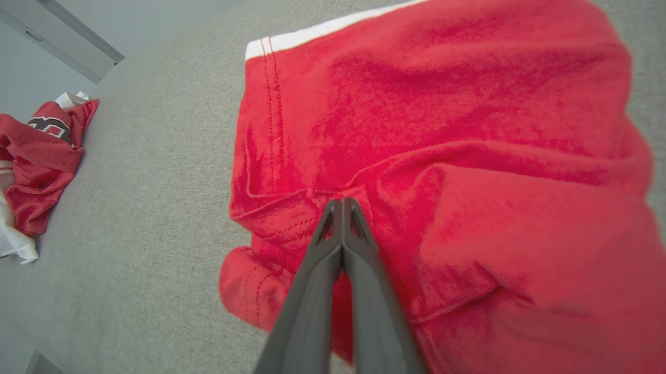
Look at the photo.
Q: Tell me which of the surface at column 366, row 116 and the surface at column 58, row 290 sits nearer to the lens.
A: surface at column 366, row 116
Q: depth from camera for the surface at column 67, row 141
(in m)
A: 0.316
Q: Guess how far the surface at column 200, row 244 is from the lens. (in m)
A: 0.179
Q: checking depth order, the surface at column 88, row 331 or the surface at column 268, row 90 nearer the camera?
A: surface at column 268, row 90
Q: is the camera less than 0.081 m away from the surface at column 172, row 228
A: No.
